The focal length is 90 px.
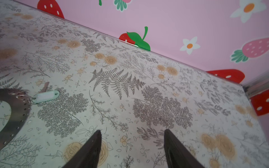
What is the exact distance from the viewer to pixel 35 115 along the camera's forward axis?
0.192 meters

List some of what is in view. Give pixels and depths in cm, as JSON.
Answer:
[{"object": "white tag", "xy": [45, 96], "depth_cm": 21.2}]

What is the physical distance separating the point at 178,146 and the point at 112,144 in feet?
0.499

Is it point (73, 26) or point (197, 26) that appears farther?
point (73, 26)

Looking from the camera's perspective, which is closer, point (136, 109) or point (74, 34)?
point (136, 109)

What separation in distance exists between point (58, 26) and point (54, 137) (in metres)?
0.405

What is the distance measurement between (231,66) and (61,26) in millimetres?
678

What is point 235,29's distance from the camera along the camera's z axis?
0.902 feet

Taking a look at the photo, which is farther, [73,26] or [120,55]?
[73,26]

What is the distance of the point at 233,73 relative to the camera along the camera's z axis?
356 mm

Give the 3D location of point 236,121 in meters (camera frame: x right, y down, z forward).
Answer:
(0.280, 0.102, 0.254)

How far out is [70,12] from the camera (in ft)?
1.392

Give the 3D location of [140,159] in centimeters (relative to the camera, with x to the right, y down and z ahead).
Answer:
(1.5, 13.6, 17.7)

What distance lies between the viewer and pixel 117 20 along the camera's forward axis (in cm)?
37.6

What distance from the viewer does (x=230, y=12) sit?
0.841 ft

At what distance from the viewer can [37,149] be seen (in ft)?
0.536

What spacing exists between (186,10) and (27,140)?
476mm

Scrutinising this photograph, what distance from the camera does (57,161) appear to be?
15.8cm
